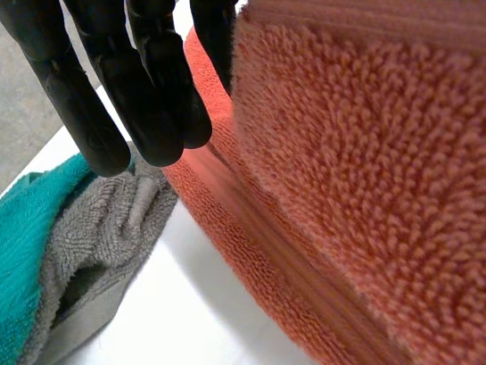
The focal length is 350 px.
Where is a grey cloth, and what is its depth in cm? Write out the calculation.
Pixel: (104, 236)
Edges: (45, 249), (122, 294)
Span in the image = sqrt((122 - 45)^2 + (294 - 249)^2) = 89 px
Physical span: about 5.7 cm
Distance from the camera = focal length * physical span / span in the image = 350 * 5.7 / 89 = 22.4 cm
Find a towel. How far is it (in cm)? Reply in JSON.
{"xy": [5, 277], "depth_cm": 18.6}
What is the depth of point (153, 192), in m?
0.247
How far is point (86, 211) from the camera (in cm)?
21.6
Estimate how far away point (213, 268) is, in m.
0.201
